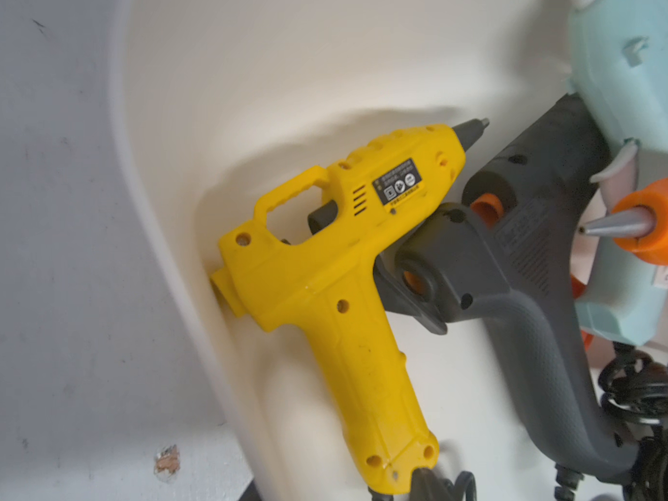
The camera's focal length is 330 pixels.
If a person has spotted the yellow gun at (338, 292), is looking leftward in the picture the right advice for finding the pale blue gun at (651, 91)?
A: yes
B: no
B: no
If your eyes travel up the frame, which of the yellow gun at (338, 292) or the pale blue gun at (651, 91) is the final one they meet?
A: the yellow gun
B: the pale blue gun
B: the pale blue gun
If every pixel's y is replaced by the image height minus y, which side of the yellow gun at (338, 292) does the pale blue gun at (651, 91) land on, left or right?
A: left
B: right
B: right
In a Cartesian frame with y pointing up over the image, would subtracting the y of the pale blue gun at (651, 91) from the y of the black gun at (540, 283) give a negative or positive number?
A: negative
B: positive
A: negative
